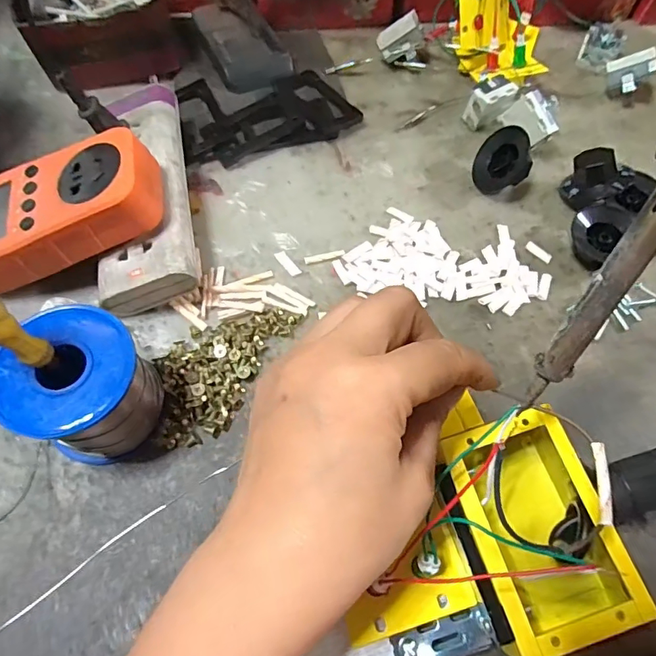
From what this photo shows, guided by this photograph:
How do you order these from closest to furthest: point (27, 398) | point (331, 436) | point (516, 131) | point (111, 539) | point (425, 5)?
point (331, 436), point (27, 398), point (111, 539), point (516, 131), point (425, 5)

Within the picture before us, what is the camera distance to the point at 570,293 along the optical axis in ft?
1.060

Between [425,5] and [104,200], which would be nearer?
[104,200]

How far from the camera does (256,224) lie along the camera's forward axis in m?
0.341

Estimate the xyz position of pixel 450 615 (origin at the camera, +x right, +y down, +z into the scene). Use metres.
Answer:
(0.055, 0.130, 0.210)

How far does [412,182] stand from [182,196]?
0.175m

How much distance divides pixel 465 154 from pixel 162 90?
0.791 ft

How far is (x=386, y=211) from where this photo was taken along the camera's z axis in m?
0.348

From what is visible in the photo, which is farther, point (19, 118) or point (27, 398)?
point (19, 118)

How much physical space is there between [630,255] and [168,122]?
0.301 m

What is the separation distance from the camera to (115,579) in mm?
233

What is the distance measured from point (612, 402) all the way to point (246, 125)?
0.331 m

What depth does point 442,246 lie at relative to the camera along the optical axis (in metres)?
0.332

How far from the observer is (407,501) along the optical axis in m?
0.151

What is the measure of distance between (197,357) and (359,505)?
0.556 feet

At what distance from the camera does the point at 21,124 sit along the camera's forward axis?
1.221 feet

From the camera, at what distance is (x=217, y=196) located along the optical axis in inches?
13.75

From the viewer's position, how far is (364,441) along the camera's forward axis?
0.463ft

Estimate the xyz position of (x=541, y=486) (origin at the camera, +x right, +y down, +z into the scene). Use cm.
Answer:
(11.8, 8.7, 25.8)

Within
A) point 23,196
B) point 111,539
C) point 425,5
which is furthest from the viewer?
point 425,5

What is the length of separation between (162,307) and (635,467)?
0.925ft

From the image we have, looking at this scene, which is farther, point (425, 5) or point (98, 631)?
point (425, 5)

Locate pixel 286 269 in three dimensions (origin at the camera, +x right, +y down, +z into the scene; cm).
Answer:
(-2.8, -4.0, 32.0)
